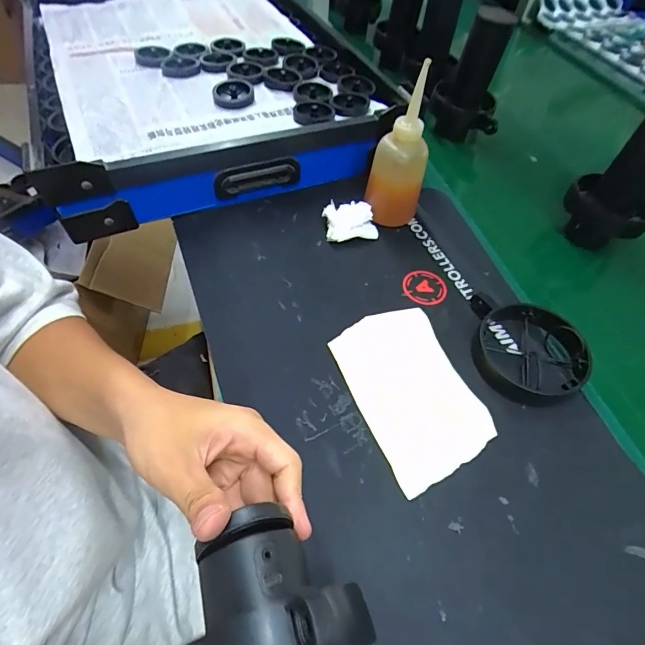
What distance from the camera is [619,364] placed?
0.793 metres

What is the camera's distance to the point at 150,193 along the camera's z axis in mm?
448

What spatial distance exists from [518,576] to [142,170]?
507 millimetres

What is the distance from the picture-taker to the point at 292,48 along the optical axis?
66.5 cm

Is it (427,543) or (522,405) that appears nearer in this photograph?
(427,543)

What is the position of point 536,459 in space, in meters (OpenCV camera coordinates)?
(0.177, 0.113, 0.324)

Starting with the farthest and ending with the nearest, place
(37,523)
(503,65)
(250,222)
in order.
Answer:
(503,65) > (250,222) > (37,523)

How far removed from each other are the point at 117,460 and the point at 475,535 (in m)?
0.339

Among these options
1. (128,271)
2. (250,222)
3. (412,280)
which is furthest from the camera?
(128,271)

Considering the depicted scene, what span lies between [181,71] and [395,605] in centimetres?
71.0

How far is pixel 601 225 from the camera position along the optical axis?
0.489 m

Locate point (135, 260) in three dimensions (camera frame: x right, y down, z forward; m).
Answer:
(-0.527, -0.173, 1.102)

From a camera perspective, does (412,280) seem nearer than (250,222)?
Yes

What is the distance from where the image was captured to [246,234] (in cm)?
47.1

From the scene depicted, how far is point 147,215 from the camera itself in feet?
1.531

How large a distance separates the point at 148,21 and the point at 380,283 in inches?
25.90

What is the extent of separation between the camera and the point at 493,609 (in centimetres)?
26.5

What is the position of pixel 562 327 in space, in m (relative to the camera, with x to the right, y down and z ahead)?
(0.232, 0.005, 0.379)

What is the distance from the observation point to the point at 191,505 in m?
0.202

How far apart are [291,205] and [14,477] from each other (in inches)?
15.44

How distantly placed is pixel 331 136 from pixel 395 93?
0.156 metres

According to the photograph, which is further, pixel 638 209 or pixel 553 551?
pixel 638 209

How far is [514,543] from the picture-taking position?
29.0 cm
